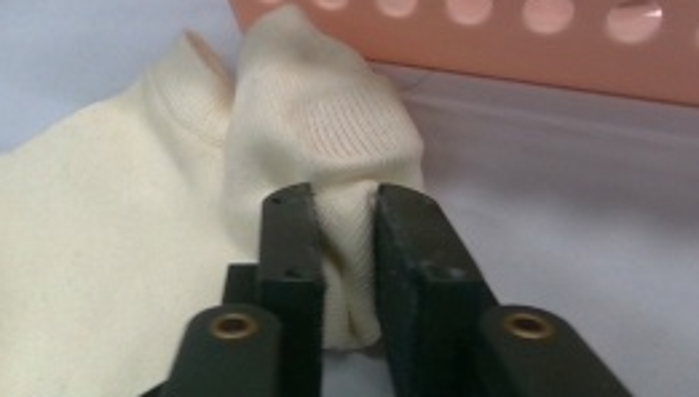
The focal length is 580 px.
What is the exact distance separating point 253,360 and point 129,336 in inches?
1.72

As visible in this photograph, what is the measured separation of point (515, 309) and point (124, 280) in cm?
6.6

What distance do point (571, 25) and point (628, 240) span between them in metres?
0.042

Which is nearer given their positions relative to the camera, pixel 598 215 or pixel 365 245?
pixel 365 245

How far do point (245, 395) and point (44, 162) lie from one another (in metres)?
0.095

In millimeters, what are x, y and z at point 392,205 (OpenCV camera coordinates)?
(6, 1, 88)

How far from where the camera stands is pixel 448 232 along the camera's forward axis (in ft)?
0.265

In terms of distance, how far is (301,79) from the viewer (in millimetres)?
98

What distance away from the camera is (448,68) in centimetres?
13.7

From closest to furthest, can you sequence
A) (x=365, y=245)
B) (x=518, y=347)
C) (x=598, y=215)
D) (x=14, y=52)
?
(x=518, y=347) < (x=365, y=245) < (x=598, y=215) < (x=14, y=52)

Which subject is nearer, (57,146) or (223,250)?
(223,250)

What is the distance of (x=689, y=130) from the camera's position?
0.409ft

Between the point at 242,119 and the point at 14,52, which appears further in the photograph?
the point at 14,52

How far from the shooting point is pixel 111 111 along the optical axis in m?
0.132

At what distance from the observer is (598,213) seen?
0.384ft

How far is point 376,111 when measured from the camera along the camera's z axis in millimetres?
97

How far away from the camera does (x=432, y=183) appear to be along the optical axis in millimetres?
124

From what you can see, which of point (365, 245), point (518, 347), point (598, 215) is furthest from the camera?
point (598, 215)

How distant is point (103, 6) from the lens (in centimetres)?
17.1

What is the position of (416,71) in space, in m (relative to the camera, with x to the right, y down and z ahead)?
(0.016, -0.030, 0.141)

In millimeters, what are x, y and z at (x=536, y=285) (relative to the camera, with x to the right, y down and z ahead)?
(34, 16, 110)

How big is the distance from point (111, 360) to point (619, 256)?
9.2 cm

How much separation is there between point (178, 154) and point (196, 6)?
0.223 feet
